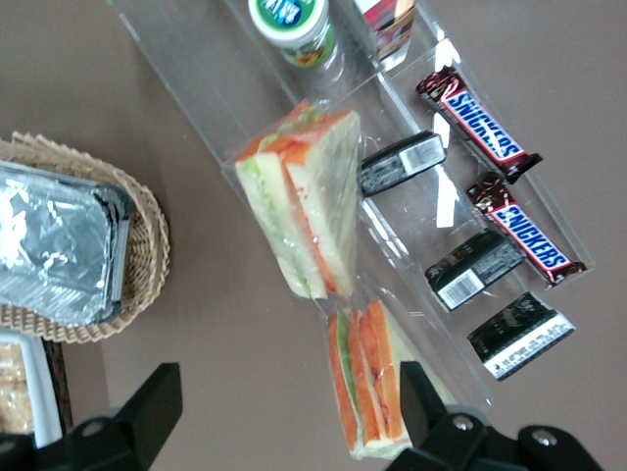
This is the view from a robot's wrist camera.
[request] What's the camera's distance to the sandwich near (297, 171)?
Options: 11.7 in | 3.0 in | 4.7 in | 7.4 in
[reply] 7.4 in
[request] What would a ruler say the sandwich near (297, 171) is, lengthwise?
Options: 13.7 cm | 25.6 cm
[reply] 13.7 cm
